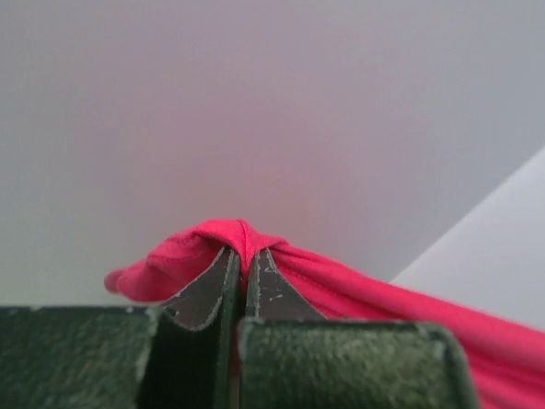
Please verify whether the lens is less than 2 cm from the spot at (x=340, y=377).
No.
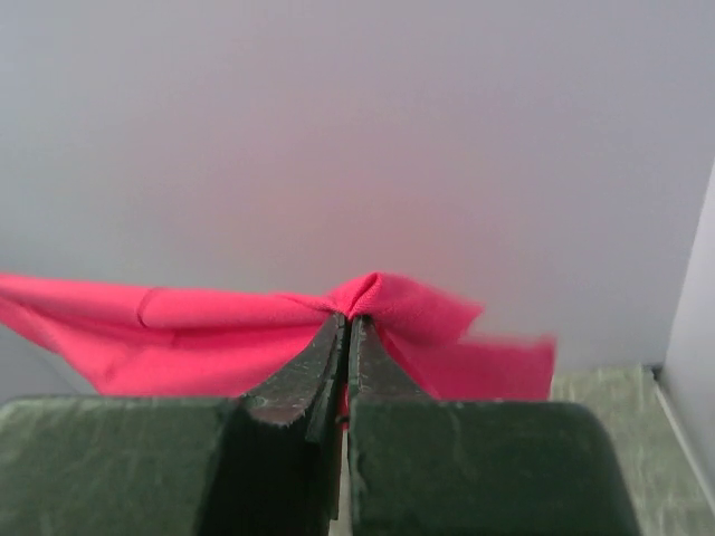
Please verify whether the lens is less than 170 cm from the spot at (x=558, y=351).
Yes.
